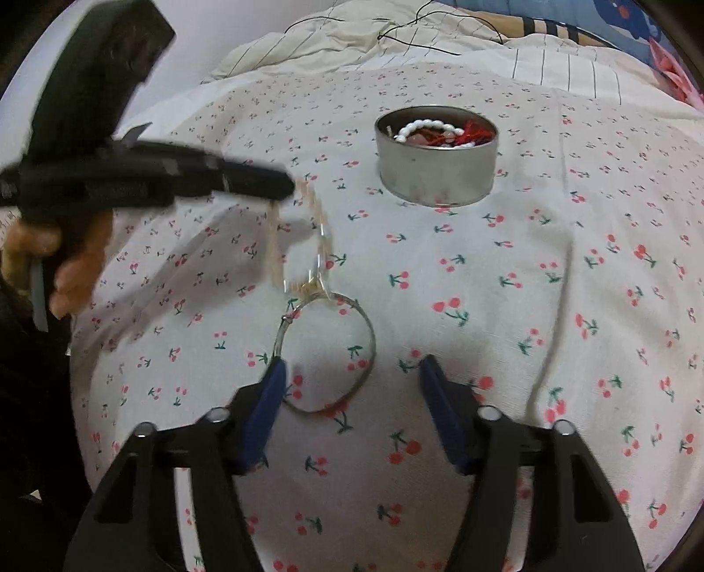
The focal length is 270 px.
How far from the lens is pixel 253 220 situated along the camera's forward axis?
0.726 feet

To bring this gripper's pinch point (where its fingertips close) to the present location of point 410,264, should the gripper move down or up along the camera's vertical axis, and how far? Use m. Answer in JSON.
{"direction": "up", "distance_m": 0.054}

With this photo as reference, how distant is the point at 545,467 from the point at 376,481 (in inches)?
2.81

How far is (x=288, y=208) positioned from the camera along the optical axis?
207mm

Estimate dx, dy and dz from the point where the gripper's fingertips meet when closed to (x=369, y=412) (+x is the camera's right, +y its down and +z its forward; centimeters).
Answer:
(0.6, 1.8, -1.1)

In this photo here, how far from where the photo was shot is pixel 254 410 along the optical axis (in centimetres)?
7.7

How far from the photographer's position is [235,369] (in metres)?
0.144

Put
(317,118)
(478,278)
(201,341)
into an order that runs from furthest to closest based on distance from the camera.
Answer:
1. (317,118)
2. (201,341)
3. (478,278)

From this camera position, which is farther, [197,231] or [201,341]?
[197,231]

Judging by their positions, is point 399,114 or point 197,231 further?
point 197,231

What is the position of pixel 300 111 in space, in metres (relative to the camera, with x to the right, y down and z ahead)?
(-0.081, -0.284, 0.342)

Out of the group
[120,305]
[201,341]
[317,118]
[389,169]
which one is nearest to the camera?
[201,341]

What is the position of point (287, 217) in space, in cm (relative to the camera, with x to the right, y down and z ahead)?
(-5.1, -6.0, 20.1)

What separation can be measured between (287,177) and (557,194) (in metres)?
0.180

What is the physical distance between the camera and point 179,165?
0.276 ft

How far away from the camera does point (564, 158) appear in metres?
0.161

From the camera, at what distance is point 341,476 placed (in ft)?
0.333

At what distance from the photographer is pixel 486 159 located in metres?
0.154

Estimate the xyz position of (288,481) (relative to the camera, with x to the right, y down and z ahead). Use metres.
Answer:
(-0.031, 0.088, 0.103)

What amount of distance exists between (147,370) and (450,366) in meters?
0.193

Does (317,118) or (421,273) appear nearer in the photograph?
(421,273)

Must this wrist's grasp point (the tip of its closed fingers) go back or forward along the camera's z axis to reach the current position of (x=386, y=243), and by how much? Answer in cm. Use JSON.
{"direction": "forward", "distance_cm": 3.5}

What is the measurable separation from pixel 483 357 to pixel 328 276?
0.321 ft

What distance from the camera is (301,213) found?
0.650ft

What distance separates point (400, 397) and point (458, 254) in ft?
0.276

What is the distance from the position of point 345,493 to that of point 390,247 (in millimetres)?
136

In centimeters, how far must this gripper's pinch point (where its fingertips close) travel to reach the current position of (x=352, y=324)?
2.6
